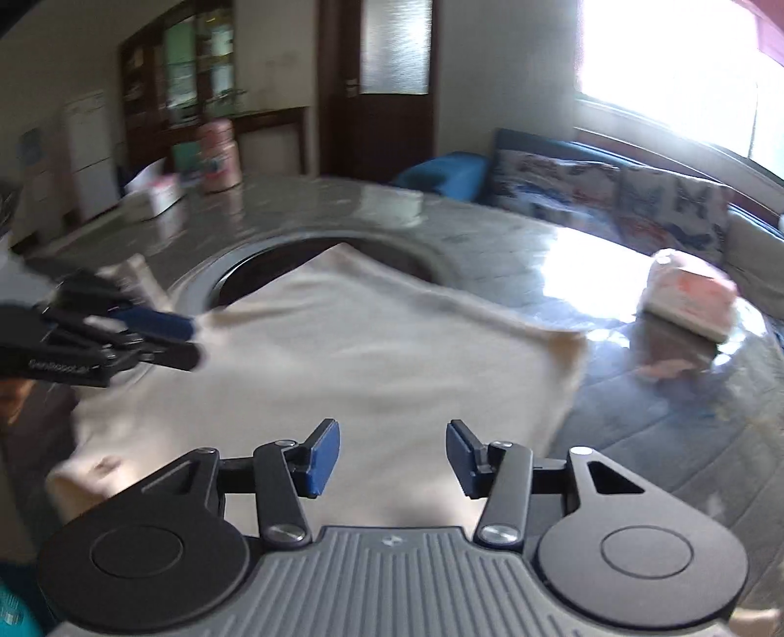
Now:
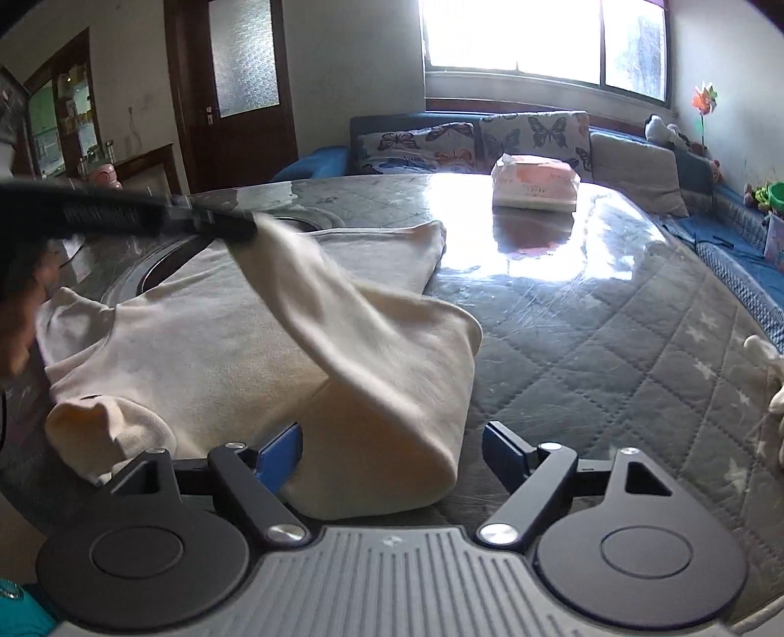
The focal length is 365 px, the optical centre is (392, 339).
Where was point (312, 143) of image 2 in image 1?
[452, 143]
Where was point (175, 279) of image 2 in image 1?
[253, 301]
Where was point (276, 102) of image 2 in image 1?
[423, 91]
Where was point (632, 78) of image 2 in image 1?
[777, 162]
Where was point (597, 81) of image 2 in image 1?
[744, 154]
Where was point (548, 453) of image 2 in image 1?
on the gripper
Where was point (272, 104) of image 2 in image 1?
[418, 92]
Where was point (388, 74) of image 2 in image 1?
[541, 92]
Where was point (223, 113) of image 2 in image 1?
[365, 89]
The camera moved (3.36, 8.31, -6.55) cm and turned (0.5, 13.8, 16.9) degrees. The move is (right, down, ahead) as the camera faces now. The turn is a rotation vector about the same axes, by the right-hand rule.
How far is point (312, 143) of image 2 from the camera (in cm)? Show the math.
In image 1: (452, 143)
Lens distortion: too large to triangulate
Depth by eye ≈ 191.6 cm
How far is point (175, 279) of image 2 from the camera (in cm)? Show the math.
In image 1: (253, 301)
Lens distortion: too large to triangulate
Depth by eye ≈ 34.2 cm
